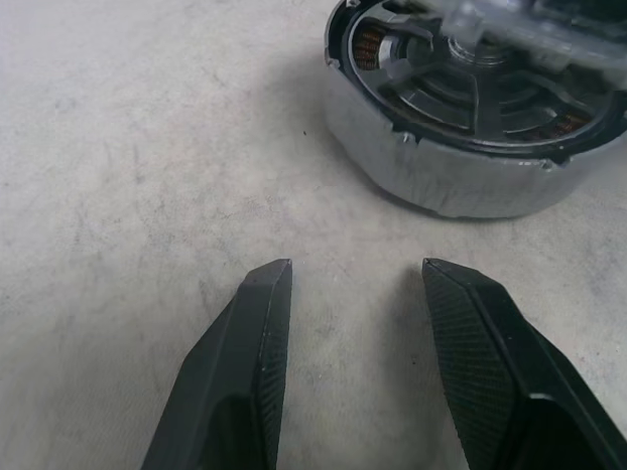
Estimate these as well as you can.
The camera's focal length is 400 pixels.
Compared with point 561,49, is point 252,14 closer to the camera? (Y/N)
N
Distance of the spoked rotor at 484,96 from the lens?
9.0 centimeters
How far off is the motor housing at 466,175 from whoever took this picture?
7.9 centimeters
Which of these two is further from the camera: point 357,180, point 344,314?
Point 357,180
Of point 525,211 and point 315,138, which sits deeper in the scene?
Point 315,138
